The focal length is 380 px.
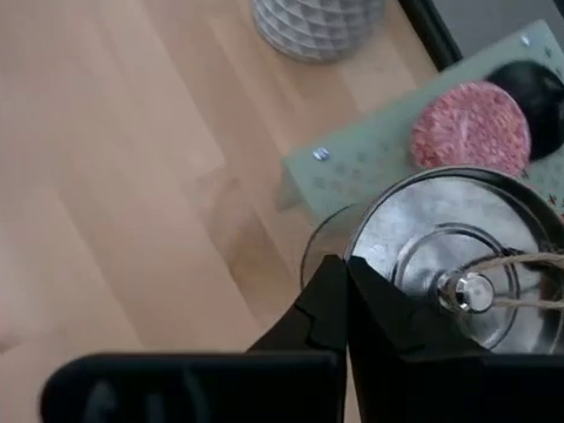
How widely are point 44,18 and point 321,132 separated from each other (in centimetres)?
27.0

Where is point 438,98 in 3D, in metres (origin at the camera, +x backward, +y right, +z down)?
(-0.202, 0.086, -0.062)

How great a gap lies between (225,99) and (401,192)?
281 millimetres

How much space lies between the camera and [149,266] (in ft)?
1.135

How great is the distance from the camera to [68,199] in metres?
0.343

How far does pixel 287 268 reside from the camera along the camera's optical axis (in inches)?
14.15

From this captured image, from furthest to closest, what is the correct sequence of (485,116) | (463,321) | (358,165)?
(358,165) → (485,116) → (463,321)

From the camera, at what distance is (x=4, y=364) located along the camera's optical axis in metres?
0.327

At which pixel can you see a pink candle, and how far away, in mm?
(471, 127), 200 mm

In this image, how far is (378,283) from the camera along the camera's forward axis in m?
0.085

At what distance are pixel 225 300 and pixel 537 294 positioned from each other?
10.72 inches

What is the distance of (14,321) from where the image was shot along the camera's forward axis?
331 mm

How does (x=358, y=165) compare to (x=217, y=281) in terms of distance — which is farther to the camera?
(x=217, y=281)

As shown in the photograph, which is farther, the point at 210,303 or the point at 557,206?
the point at 210,303

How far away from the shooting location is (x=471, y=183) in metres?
0.123

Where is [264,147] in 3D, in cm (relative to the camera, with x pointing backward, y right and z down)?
(-36.7, -1.6, -6.1)

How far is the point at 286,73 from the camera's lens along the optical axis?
376 mm

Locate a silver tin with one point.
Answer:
[467, 270]

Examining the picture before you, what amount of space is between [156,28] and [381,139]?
0.834ft
